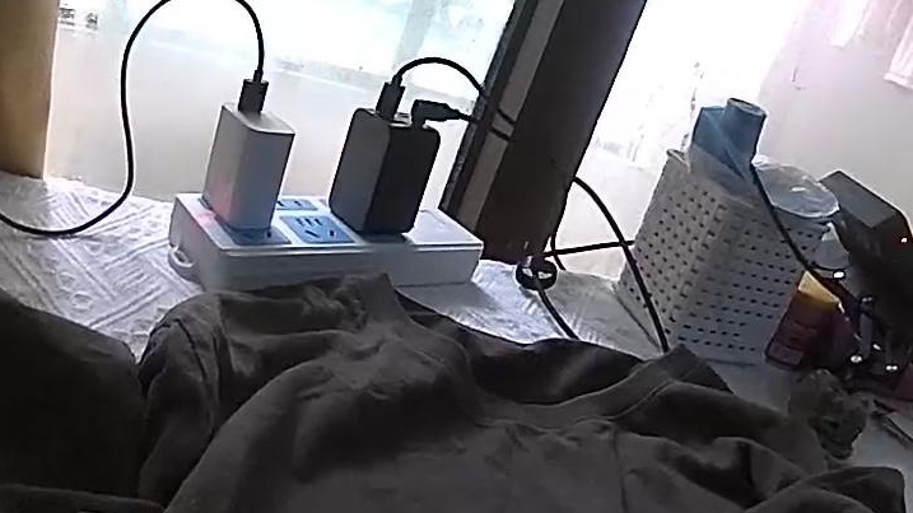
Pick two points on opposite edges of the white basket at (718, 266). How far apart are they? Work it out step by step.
Real span ≈ 11.4 cm
Opposite edges: (639, 234), (794, 292)
Span in pixels = √((794 − 639)² + (292 − 234)²) = 165 px
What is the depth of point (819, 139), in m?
0.662
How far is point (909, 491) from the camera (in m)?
0.437
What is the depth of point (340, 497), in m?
0.277
